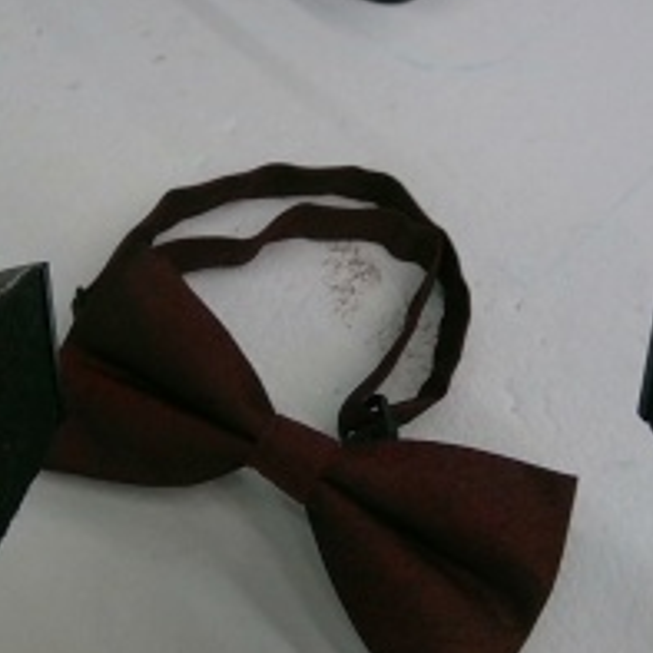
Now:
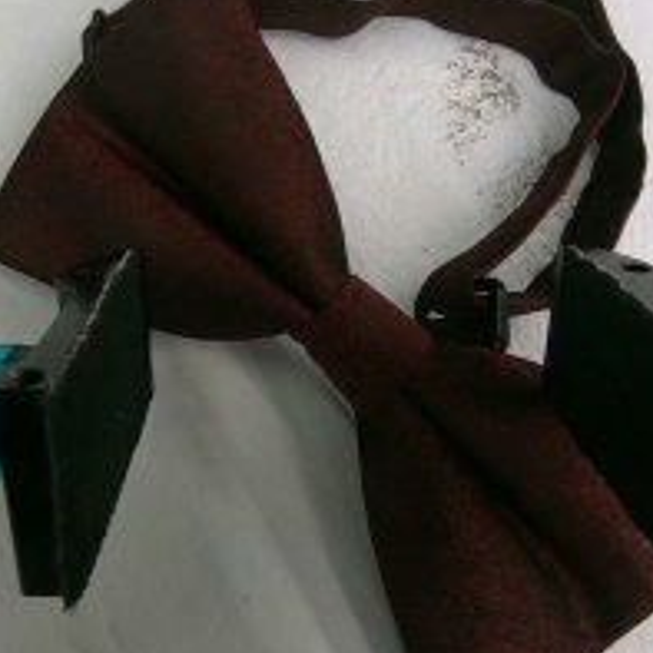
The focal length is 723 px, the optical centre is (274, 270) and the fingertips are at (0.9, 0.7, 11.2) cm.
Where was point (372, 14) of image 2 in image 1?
[262, 243]
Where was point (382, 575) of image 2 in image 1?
[352, 622]
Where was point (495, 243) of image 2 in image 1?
[378, 373]
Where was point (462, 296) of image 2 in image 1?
[363, 414]
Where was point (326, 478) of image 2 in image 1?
[301, 568]
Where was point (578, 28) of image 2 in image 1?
[401, 218]
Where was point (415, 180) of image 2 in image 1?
[319, 345]
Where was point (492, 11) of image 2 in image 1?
[342, 222]
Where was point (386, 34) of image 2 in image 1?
[276, 253]
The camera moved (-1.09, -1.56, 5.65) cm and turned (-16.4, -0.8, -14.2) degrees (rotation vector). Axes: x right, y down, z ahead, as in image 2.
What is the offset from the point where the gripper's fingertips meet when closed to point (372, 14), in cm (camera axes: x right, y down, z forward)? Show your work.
Match in image 1: (262, 243)
Lens distortion: small
With the camera's turn undone = (262, 243) rotated by (16.4, 0.8, 14.2) degrees = (306, 29)
Disparity in x = 306 − 372 = -66 px
Pixels from centre = 306 − 274 = 32 px
Depth = (focal length × move right − pixels from centre × move ahead) / disparity = (723 × (-1.09) − 32 × 5.65) / (-66) = (-788.07 − 180.8) / (-66) = -968.87 / (-66) = 14.7 cm
Right of the camera = (x − centre x) × depth / focal length = (372 − 274) × 14.7 / 723 = 2.0 cm
Down from the camera = (y − centre y) × depth / focal length = (14 − 270) × 14.7 / 723 = -5.2 cm
Offset = (right, down, depth) − fingertips = (2.0, -5.2, 14.7) − (0.9, 0.7, 11.2) = (1.1, -5.9, 3.5) cm
If I closed now, would that point be between the fingertips? no
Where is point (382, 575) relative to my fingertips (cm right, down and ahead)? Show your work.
Match in image 1: (352, 622)
Lens distortion: small
With the camera's turn undone = (352, 622) rotated by (16.4, 0.8, 14.2) degrees = (298, 402)
Disparity in y = 402 − 575 = -173 px
Pixels from centre = 402 − 270 = 132 px
Depth = (focal length × move down − pixels from centre × move ahead) / disparity = (723 × (-1.56) − 132 × 5.65) / (-173) = (-1127.88 − 745.8) / (-173) = -1873.68 / (-173) = 10.8 cm
Right of the camera = (x − centre x) × depth / focal length = (382 − 274) × 10.8 / 723 = 1.6 cm
Down from the camera = (y − centre y) × depth / focal length = (575 − 270) × 10.8 / 723 = 4.6 cm
Offset = (right, down, depth) − fingertips = (1.6, 4.6, 10.8) − (0.9, 0.7, 11.2) = (0.7, 3.9, -0.4) cm
If I closed now, would that point be between the fingertips? no
